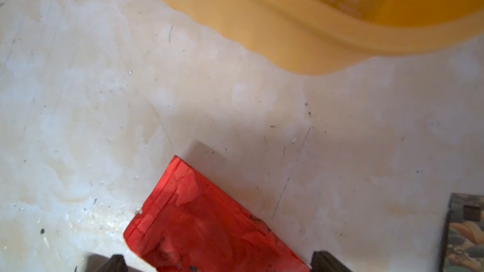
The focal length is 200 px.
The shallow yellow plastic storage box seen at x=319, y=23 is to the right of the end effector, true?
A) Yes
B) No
A
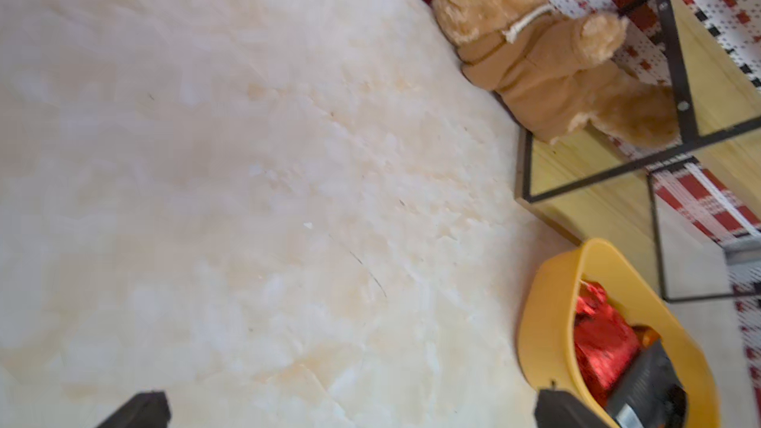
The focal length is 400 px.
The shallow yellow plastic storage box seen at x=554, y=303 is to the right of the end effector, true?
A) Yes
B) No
A
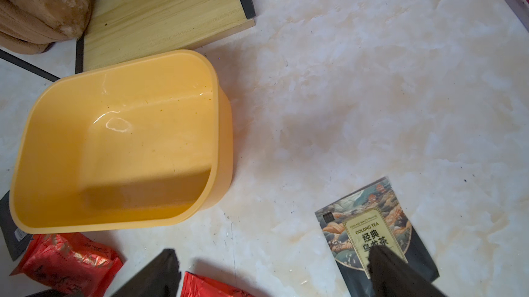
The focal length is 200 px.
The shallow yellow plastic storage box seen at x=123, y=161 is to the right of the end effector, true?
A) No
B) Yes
A
